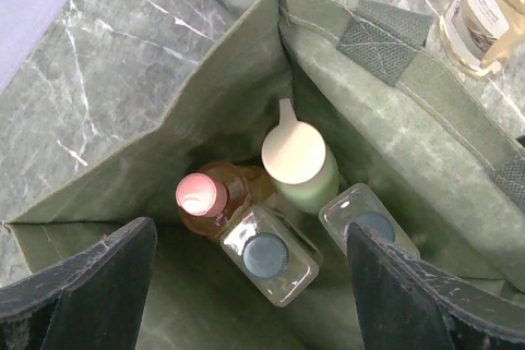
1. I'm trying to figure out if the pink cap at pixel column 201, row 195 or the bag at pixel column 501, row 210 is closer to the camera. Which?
The bag
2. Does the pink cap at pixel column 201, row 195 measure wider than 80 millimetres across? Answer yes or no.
No
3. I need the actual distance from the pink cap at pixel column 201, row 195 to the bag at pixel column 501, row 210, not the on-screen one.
18.9 centimetres
